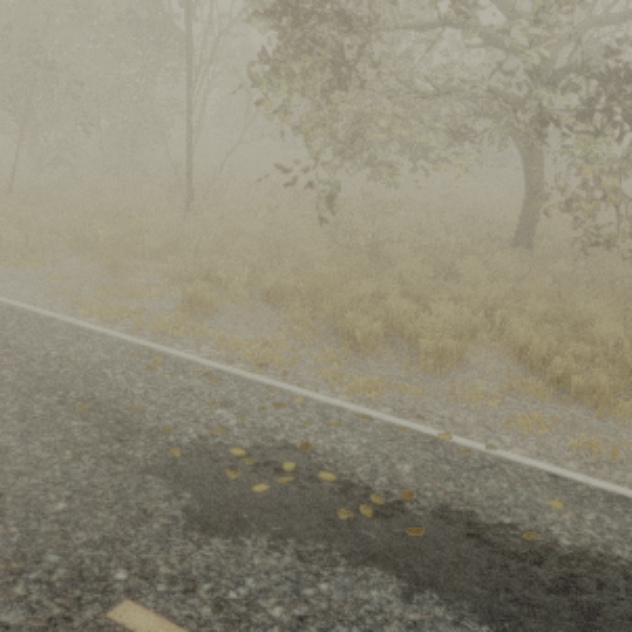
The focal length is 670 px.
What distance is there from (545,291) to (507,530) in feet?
22.9

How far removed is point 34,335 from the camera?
8215 mm

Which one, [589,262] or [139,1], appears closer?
[589,262]

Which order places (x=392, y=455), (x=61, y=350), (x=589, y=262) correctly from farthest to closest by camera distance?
(x=589, y=262) > (x=61, y=350) > (x=392, y=455)

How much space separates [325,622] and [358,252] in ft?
35.9

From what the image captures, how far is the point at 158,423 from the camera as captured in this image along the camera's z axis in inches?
242

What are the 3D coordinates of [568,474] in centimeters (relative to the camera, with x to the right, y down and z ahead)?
(229, 144, 586)

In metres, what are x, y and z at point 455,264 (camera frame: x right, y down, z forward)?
(2.63, -0.86, 12.97)

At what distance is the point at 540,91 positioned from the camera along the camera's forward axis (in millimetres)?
10860

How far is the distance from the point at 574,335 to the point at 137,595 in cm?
737

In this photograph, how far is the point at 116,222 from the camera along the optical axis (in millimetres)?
13859

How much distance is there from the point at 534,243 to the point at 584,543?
438 inches

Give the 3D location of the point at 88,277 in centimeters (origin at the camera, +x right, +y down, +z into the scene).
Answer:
(-377, -55, 1154)

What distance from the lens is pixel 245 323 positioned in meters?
9.79

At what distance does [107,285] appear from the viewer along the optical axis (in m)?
11.1

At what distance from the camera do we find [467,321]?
9782mm

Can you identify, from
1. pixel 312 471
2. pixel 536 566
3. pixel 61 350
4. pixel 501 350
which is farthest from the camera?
pixel 501 350

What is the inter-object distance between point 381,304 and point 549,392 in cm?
356

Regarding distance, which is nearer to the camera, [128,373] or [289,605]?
[289,605]

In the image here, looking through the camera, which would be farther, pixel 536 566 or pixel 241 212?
pixel 241 212

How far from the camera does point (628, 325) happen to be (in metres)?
10.6

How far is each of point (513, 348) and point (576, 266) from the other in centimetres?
588

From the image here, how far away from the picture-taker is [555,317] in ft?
33.1
